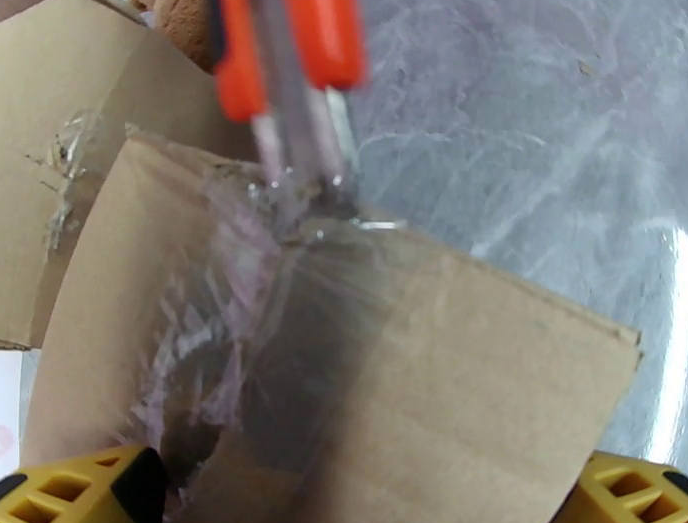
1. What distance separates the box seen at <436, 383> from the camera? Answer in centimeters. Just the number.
6.8
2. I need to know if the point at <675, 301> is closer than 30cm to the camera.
yes
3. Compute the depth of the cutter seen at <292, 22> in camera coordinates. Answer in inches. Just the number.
2.5
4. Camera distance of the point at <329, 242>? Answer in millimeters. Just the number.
76
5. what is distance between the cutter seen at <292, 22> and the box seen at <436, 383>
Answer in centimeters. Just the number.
6.7
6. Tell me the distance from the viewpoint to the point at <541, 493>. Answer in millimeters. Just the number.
59
